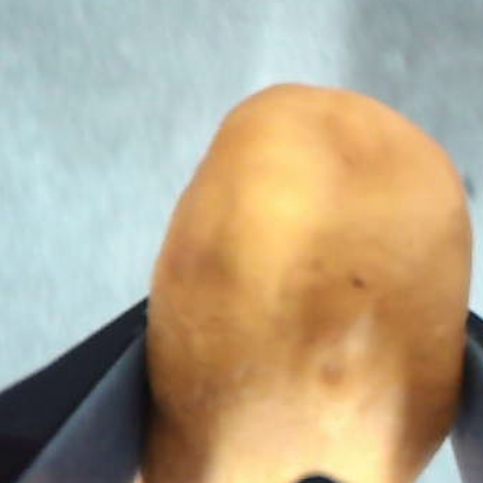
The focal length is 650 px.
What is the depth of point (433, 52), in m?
0.207
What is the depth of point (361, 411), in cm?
8.9
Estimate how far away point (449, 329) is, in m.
0.100
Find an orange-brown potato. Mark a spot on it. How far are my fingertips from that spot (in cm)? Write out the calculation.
Where the fingertips would meet: at (308, 309), depth ~ 13.4 cm
Orange-brown potato: at (312, 286), depth ~ 8.7 cm
Forward = object depth - fingertip depth = 8.7 - 13.4 = -4.7 cm
Right of the fingertips ~ 0.1 cm
Down from the fingertips ~ -1.2 cm
Straight-line distance = sqrt(forward**2 + right**2 + down**2) = sqrt((-4.7)**2 + 0.1**2 + (-1.2)**2) = 4.9 cm
